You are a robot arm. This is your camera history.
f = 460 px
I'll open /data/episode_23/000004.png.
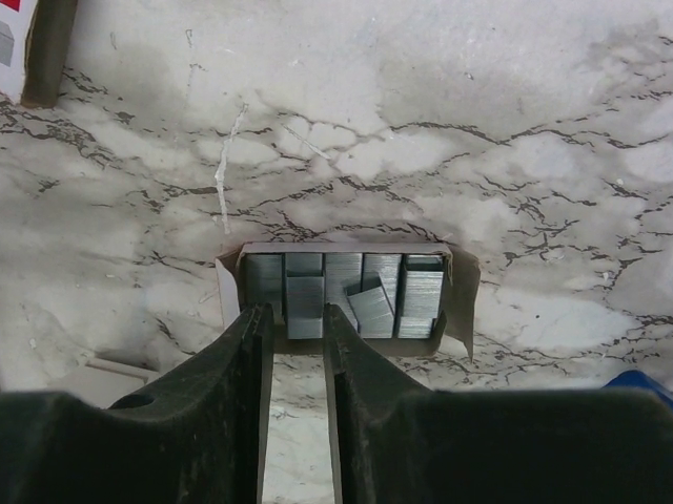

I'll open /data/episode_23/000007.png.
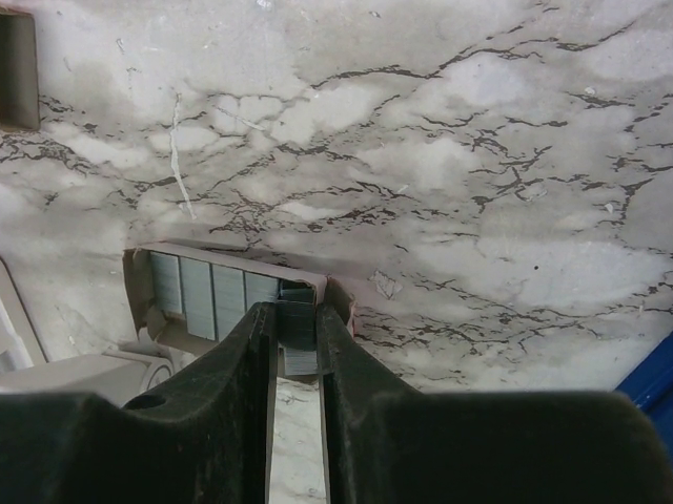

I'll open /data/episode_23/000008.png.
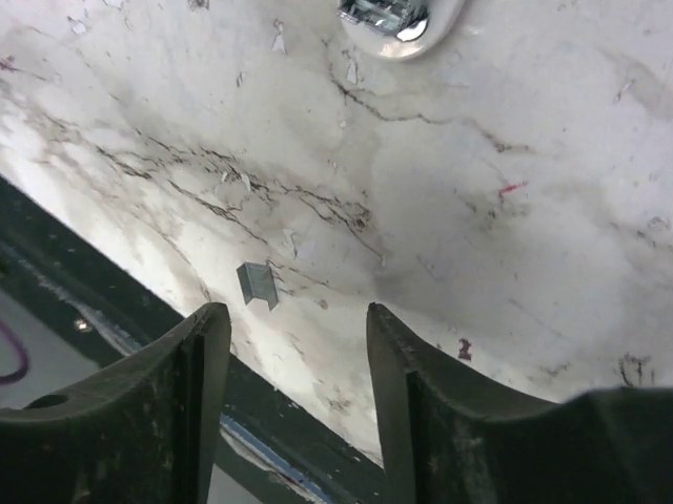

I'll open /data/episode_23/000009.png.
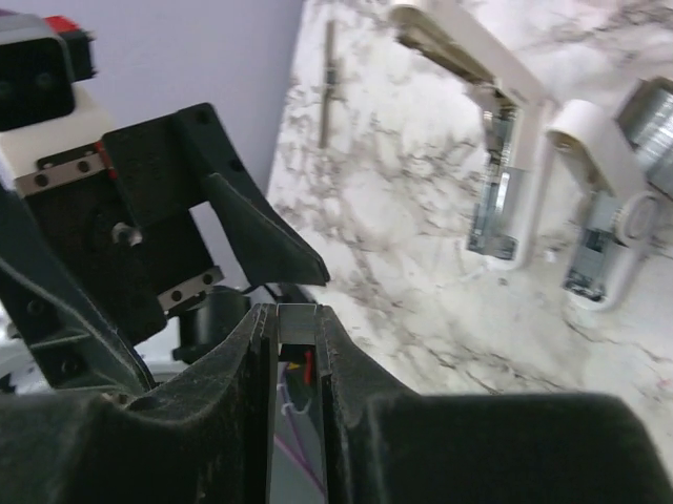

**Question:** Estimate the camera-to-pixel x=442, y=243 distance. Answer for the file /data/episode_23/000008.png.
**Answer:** ~137 millimetres

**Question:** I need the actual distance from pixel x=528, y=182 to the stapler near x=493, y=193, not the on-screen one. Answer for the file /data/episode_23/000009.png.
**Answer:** ~21 millimetres

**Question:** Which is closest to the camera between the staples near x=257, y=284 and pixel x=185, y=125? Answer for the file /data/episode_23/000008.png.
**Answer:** Pixel x=185, y=125

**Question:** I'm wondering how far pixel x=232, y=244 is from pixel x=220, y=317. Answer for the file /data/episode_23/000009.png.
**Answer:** ~239 millimetres

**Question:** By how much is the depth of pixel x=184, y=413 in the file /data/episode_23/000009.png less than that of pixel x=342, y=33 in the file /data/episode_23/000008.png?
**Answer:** 54 millimetres

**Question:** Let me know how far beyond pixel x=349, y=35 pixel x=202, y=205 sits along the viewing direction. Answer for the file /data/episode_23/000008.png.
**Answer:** ~69 millimetres

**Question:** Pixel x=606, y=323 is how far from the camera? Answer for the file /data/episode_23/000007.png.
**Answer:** ~155 millimetres

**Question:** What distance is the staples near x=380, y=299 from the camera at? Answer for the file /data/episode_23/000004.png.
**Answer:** ~154 millimetres

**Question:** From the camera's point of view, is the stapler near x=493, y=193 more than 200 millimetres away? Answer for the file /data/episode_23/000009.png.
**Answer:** Yep

